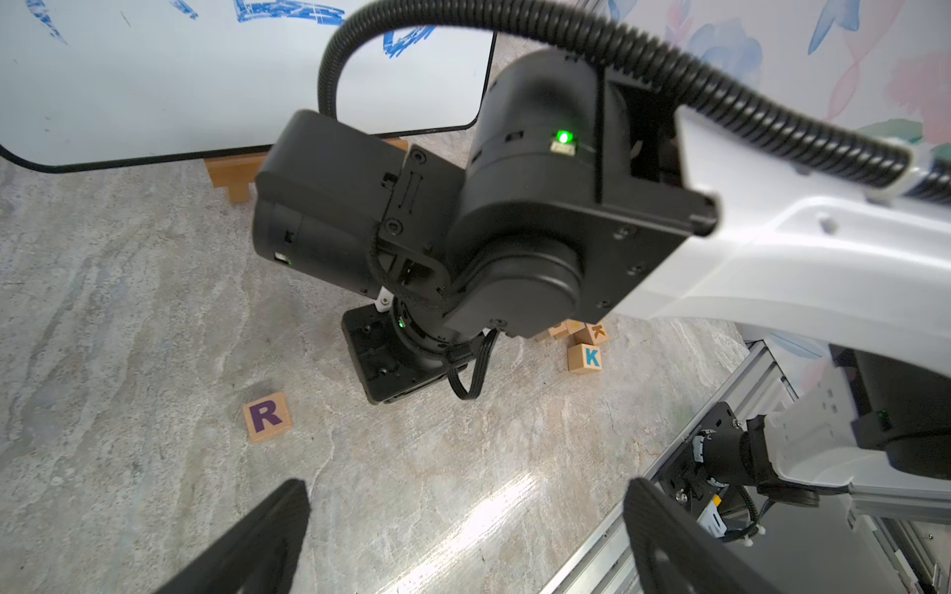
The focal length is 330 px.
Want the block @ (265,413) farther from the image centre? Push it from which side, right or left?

right

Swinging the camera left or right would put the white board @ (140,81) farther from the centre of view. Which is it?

right

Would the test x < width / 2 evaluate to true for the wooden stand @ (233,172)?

yes

